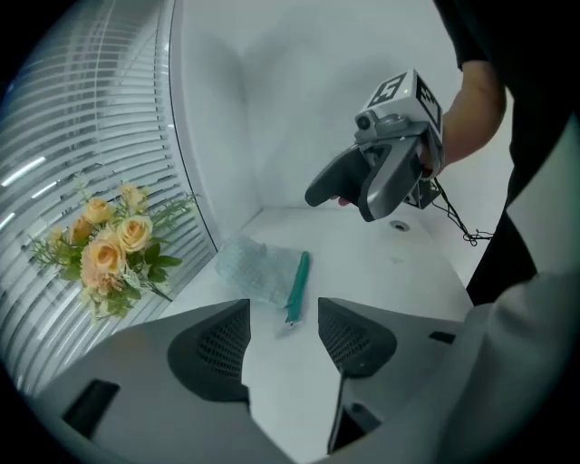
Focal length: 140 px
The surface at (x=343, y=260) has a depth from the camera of 29.5 centimeters.
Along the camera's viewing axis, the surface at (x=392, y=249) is 29.4 centimeters out.
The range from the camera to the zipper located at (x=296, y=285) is 24.6 centimeters.
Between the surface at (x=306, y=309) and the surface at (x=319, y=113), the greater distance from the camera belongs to the surface at (x=319, y=113).
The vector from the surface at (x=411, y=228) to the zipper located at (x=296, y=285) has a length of 39.7 centimeters.
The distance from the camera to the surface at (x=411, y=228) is 34.2 centimeters.
